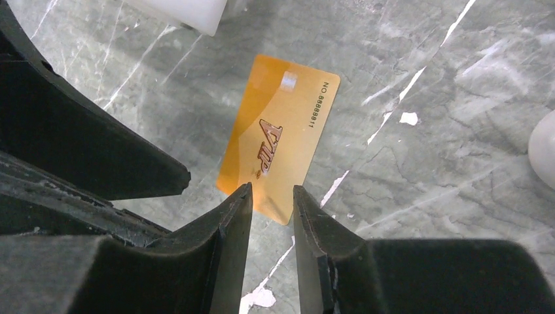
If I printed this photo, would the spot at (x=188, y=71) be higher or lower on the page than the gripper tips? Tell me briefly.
In the photo, the spot at (x=188, y=71) appears higher than the gripper tips.
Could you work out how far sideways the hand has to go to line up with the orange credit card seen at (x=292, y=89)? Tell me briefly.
Approximately 1.1 centimeters to the right.
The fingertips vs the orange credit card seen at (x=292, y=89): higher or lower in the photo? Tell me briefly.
In the photo, the fingertips appear lower than the orange credit card seen at (x=292, y=89).
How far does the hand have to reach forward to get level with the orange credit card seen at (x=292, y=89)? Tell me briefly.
Something like 4.6 centimeters.
